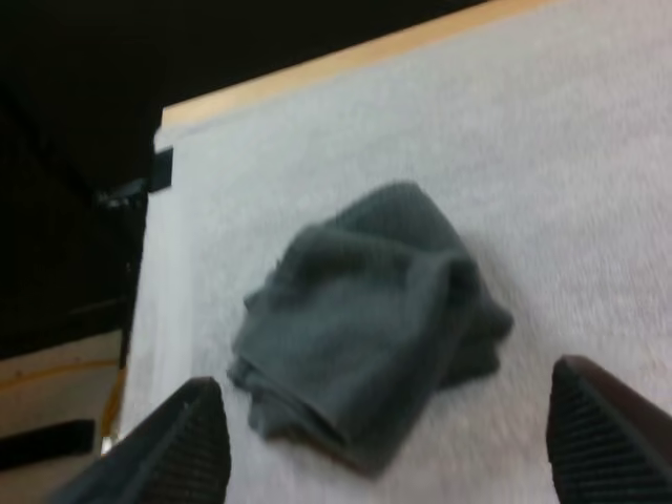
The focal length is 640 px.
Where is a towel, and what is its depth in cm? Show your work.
Pixel: (368, 316)
Edges: (253, 429), (462, 243)
Size in pixels = √((462 − 253)² + (429 − 243)²) = 280 px
Physical size ≈ 18.7 cm
Depth = focal length × physical size / size in pixels = 640 × 18.7 / 280 = 42.7 cm
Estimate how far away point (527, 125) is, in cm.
54.3
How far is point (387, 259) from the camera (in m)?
0.429
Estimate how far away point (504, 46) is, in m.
0.621
